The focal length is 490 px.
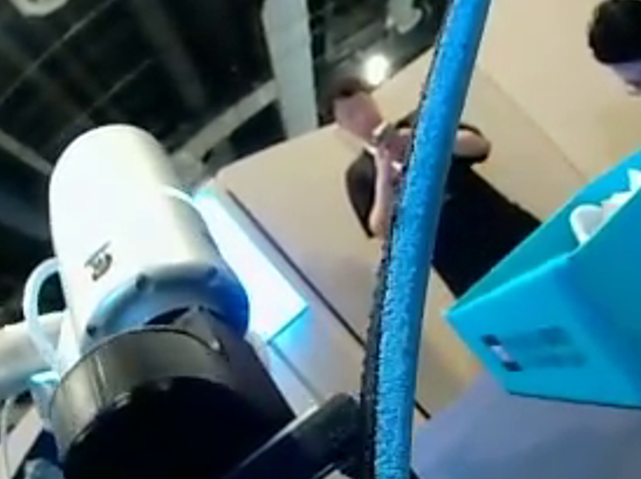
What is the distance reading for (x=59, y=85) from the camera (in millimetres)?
3999

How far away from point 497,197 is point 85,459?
1.90 meters

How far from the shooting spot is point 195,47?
4.73 metres

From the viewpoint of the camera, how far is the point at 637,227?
297 millimetres

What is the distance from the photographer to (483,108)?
2363mm

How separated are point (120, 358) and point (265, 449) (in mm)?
67

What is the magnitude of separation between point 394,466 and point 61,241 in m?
0.26

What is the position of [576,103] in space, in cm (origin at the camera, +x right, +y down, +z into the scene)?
(119.3, -71.9, 211.1)

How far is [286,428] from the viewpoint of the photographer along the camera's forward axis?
174 mm

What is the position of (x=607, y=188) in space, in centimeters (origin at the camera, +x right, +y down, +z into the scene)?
(38.6, -8.8, 59.7)

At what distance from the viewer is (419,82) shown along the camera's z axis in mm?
2424

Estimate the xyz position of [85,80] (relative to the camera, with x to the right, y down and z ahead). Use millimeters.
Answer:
(-2244, -1604, 4173)

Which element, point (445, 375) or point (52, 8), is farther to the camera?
point (52, 8)

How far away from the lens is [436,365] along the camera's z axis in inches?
72.75

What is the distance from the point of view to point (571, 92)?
2.10m

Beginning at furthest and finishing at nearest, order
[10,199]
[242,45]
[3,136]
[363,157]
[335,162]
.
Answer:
[242,45] → [10,199] → [3,136] → [335,162] → [363,157]

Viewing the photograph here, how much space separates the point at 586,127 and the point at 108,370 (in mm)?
2473

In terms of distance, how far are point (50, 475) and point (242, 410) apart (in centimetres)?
256.8

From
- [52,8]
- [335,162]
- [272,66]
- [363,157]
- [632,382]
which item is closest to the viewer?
[632,382]

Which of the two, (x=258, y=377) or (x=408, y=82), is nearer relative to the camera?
(x=258, y=377)

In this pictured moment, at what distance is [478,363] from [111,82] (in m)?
4.27

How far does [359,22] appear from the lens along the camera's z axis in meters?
5.63
